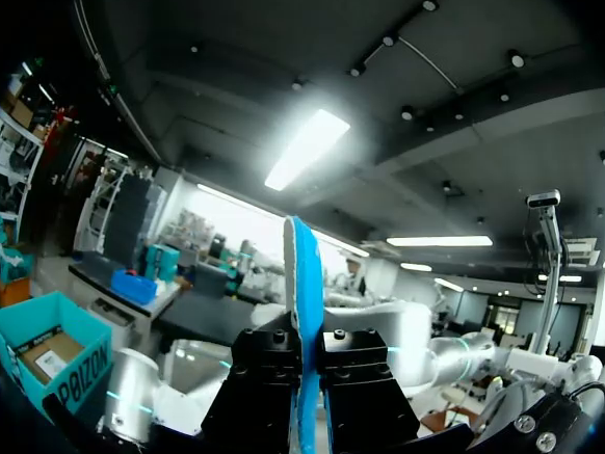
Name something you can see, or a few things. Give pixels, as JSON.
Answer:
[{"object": "insole", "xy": [305, 277]}]

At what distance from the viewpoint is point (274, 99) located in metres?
2.52

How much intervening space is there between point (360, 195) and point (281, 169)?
74.47 inches

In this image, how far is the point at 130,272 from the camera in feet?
4.33

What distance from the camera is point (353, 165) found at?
3.11 meters

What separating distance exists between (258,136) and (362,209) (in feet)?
8.85

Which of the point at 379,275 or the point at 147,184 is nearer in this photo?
the point at 147,184

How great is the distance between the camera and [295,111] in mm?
2633

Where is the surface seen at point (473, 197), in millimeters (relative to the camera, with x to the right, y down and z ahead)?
(2684, -479, 2674)

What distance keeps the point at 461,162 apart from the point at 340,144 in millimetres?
1696

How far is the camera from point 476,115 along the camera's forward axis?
47.64 inches

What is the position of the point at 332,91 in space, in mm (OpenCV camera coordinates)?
(323, -1525, 2127)

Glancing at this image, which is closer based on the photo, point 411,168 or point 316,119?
point 316,119

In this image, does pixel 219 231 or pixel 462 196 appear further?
pixel 219 231

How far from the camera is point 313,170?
379.4 centimetres

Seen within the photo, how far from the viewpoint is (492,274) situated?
15.432 ft

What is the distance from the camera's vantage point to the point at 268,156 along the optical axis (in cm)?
397.1

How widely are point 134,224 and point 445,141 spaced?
113.65 inches
